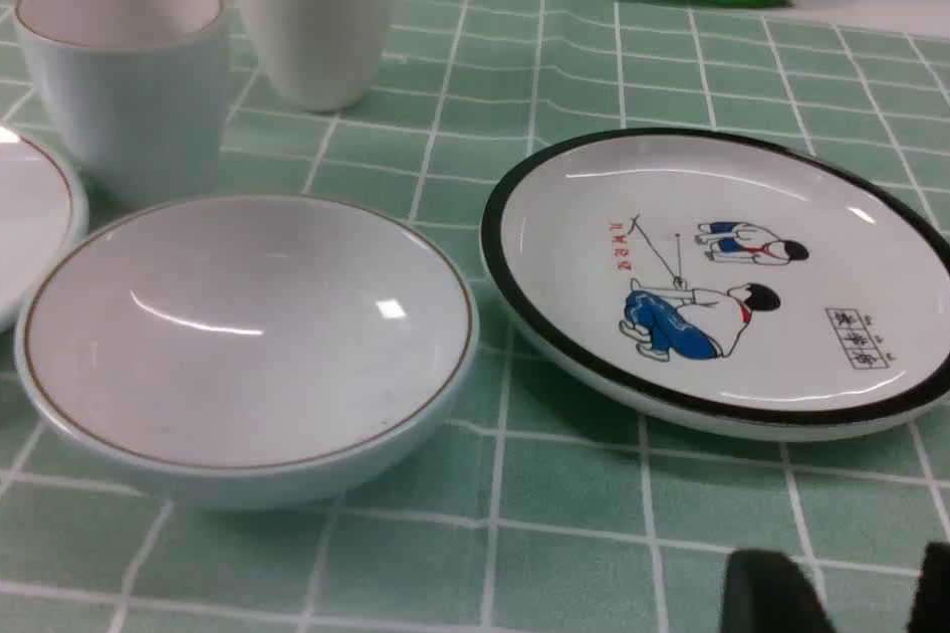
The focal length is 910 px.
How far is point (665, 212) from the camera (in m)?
0.43
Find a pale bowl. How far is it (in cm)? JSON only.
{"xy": [247, 342], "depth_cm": 30.9}
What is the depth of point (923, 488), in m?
0.33
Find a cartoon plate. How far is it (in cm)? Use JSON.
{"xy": [733, 280], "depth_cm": 39.4}
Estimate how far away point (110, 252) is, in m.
0.33
